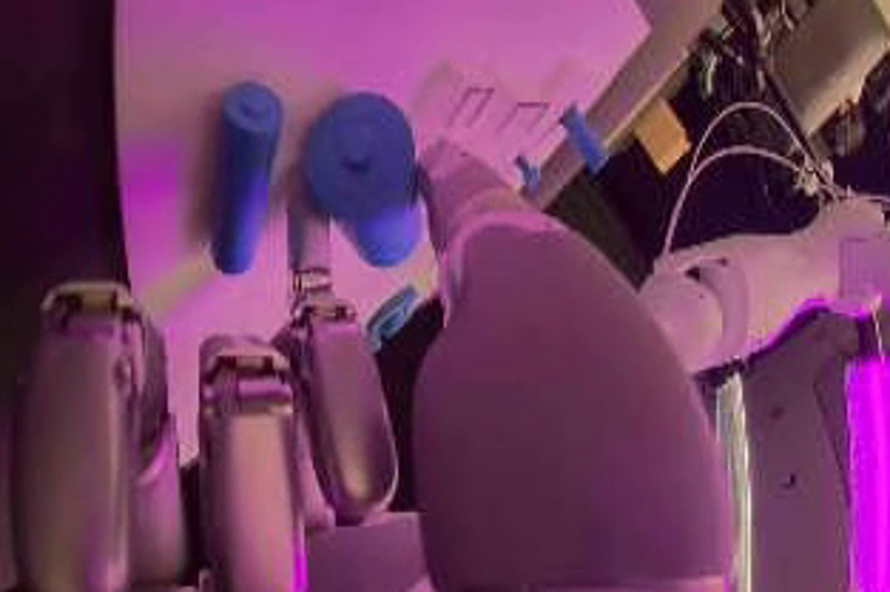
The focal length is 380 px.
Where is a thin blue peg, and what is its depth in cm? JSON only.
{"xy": [248, 172], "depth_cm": 8.2}
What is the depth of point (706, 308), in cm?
30.7
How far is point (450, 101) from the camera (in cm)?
13.3
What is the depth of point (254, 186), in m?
0.09
